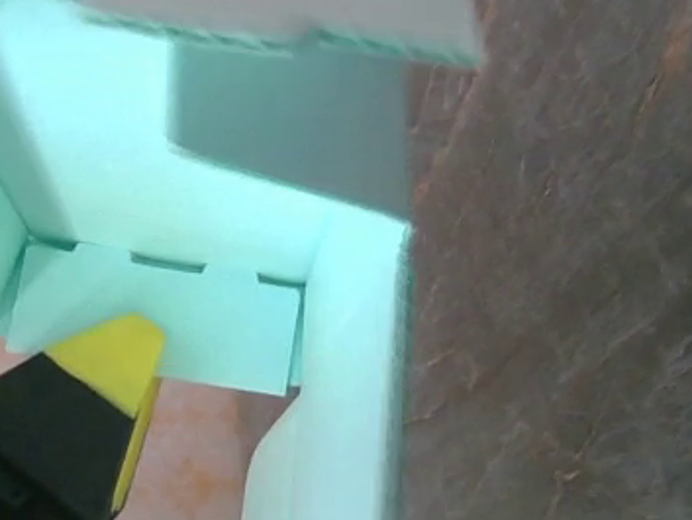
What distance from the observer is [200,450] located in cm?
75.7

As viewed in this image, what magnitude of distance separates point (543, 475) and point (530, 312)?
0.06 metres

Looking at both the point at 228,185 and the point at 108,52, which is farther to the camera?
the point at 228,185

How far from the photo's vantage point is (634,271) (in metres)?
0.25

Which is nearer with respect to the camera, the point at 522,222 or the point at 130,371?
the point at 130,371

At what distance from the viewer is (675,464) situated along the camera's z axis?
232 mm

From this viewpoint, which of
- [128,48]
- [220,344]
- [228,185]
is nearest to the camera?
[128,48]

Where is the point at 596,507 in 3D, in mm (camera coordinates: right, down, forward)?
(86, 85, 262)

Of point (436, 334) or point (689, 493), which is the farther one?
point (436, 334)

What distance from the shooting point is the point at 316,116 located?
109 mm

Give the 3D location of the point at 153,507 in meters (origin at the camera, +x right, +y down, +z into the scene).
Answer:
(-0.186, 0.238, 0.721)

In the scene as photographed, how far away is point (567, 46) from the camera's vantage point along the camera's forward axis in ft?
0.94

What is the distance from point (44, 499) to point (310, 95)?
0.17 m

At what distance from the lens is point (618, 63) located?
263 mm

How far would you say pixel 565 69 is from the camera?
288 mm

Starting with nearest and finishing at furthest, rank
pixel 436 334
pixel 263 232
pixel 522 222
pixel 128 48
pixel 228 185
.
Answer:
1. pixel 128 48
2. pixel 228 185
3. pixel 263 232
4. pixel 522 222
5. pixel 436 334

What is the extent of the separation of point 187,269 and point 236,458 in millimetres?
544

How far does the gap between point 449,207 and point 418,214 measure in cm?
3.2

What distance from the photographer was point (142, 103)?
17.7 cm

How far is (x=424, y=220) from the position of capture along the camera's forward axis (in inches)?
15.12

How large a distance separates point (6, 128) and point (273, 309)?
109 millimetres

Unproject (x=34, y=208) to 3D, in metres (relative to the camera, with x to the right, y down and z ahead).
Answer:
(-0.097, -0.016, 0.235)

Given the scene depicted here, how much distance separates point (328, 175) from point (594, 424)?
19.5 centimetres
